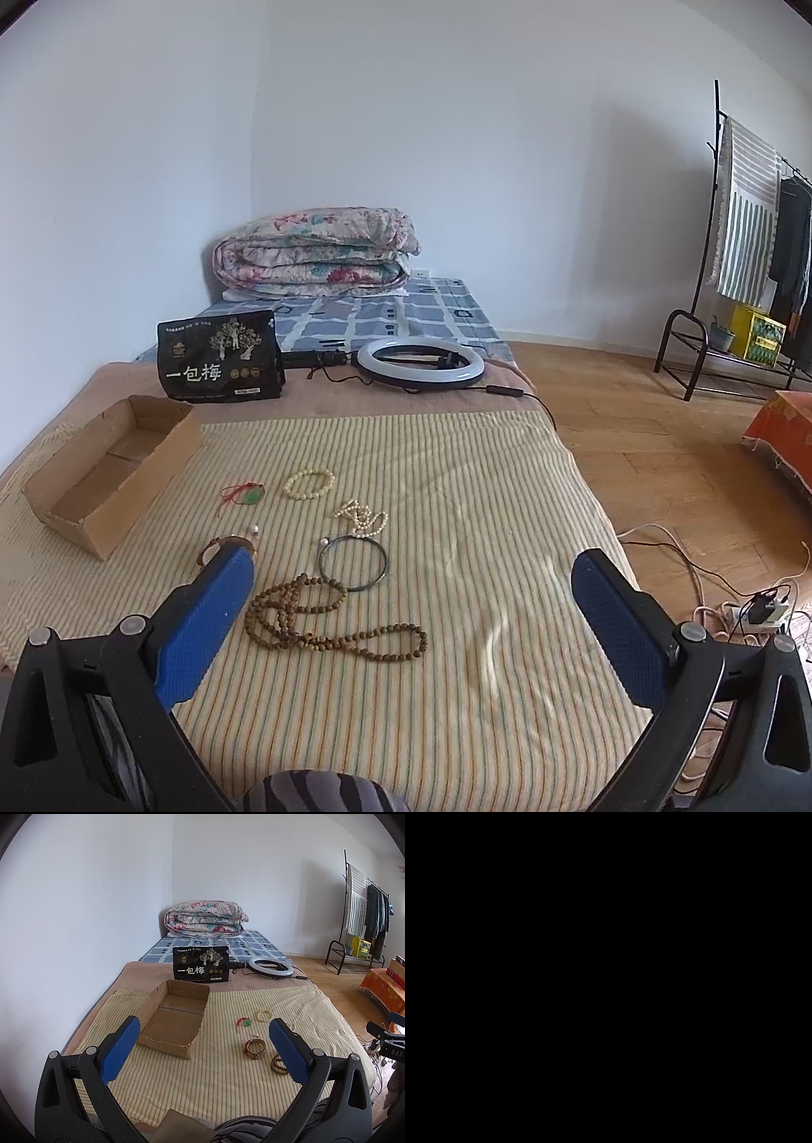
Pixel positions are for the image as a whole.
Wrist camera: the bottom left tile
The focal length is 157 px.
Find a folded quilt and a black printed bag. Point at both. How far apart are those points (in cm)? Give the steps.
Folded quilt: pixel (205, 919), depth ~ 131.7 cm
Black printed bag: pixel (201, 964), depth ~ 65.2 cm
Difference across the image ~ 44.1 cm
Depth difference = 131.7 - 65.2 = 66.5 cm
Total distance = sqrt(difference across the image**2 + depth difference**2) = sqrt(44.1**2 + 66.5**2) = 79.8 cm
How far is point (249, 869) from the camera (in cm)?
146.4
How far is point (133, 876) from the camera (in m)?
0.72
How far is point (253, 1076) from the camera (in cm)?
29.2
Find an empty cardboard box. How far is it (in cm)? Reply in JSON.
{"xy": [175, 1016], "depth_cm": 47.0}
